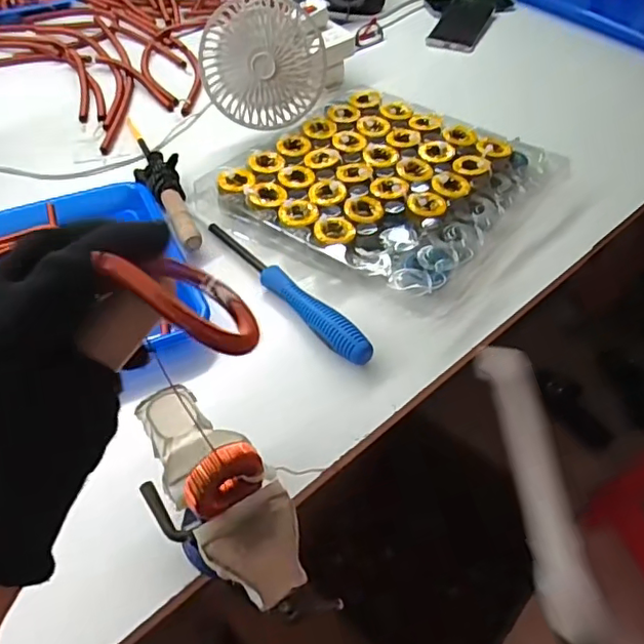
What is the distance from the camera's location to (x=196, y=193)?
0.637 metres

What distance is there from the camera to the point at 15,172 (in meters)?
0.707

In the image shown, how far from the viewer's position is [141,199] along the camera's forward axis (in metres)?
0.635

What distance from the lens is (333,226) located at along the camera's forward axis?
575mm

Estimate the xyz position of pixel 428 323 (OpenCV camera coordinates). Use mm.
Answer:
(96, 1, 535)

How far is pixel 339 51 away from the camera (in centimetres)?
80.9

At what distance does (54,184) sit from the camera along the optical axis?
69.6 cm

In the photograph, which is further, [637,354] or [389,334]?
[637,354]

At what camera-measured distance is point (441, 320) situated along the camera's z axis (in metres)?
0.538

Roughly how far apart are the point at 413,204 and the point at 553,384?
860mm

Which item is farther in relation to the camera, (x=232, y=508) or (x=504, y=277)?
(x=504, y=277)

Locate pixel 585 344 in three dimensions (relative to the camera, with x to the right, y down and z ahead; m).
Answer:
(0.586, 0.049, 1.318)

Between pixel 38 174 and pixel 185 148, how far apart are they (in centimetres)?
17.7

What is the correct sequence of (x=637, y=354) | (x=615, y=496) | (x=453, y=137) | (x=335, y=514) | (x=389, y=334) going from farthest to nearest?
(x=637, y=354) → (x=615, y=496) → (x=335, y=514) → (x=453, y=137) → (x=389, y=334)

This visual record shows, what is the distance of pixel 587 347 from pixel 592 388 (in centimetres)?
10.4

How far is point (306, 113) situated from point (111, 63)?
1.203ft

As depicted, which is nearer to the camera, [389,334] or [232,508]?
[232,508]

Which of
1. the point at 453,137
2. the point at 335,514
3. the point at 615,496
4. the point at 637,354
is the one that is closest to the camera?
the point at 453,137

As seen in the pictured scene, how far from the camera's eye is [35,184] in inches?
27.38

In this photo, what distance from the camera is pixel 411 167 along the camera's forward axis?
64.1 centimetres

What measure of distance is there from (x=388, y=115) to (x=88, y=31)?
0.573 metres

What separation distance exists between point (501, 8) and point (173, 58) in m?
0.559

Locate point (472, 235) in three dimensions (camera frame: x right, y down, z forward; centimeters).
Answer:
(14.6, -8.4, 57.6)
